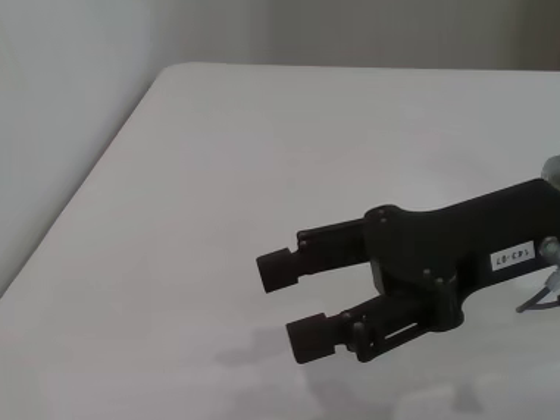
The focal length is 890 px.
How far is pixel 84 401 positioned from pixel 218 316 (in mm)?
88

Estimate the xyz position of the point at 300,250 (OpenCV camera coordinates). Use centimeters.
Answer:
(0.9, 1.7, 37.6)

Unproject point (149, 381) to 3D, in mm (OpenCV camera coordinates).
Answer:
(-65, 85, 442)

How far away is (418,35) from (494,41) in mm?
105

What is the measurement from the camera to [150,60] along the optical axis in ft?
2.58

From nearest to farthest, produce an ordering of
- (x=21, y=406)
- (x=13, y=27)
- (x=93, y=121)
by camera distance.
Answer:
(x=21, y=406), (x=13, y=27), (x=93, y=121)

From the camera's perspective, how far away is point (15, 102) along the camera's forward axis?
0.56 meters

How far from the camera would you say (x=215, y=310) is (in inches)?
19.19

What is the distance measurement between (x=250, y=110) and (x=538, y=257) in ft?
1.23

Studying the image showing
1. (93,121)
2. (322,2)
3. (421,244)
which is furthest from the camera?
(322,2)

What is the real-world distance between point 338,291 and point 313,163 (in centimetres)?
14.5

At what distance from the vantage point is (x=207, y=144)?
2.126 ft

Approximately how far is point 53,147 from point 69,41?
0.07 m

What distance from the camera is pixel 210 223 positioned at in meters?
0.56

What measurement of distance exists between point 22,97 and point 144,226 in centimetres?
11.0

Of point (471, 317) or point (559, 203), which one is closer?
point (559, 203)

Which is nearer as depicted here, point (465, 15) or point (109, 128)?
point (109, 128)

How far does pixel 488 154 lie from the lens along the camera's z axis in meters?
0.62

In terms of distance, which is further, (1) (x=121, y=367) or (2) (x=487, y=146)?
(2) (x=487, y=146)

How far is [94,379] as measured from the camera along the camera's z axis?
1.456ft

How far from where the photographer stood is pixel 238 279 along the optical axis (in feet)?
1.67

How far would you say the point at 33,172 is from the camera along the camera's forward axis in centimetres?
58.3

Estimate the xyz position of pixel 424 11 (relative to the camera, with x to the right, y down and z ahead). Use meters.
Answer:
(0.194, -0.269, 1.237)
